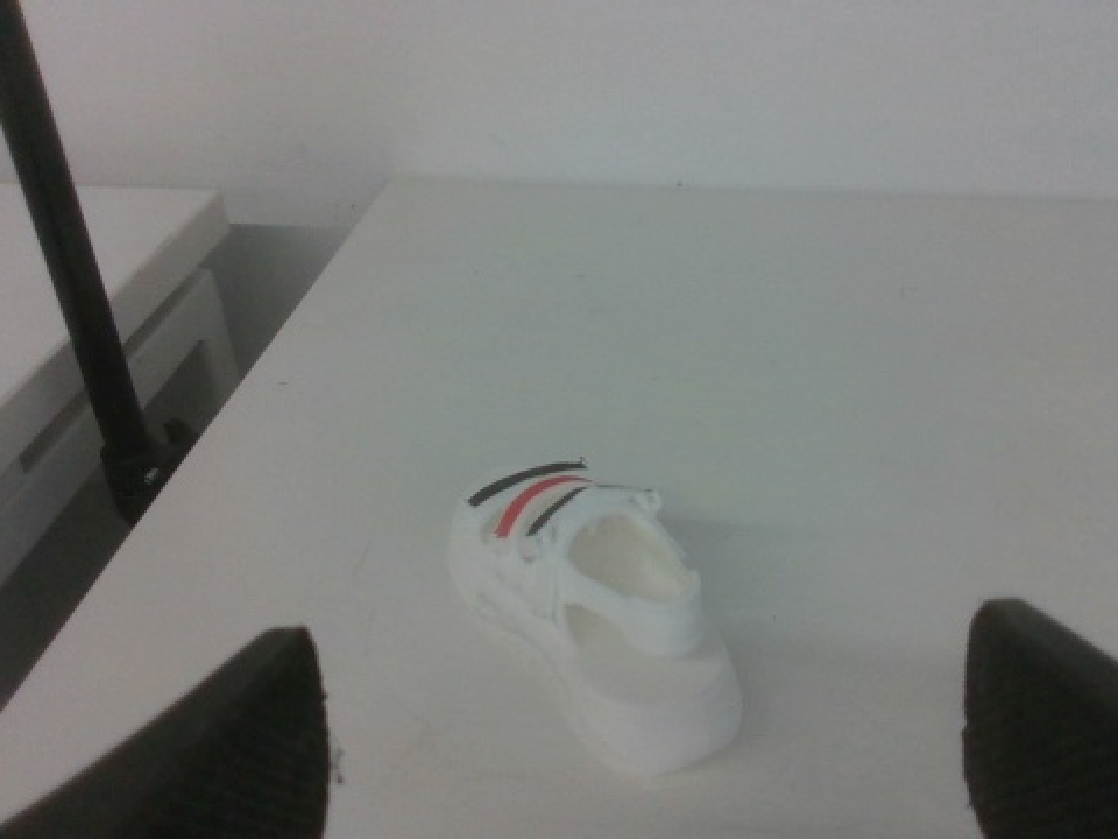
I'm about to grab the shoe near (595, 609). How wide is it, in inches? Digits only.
2.1
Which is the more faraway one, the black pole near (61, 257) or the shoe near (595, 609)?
black pole
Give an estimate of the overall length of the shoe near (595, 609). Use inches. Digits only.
4.1
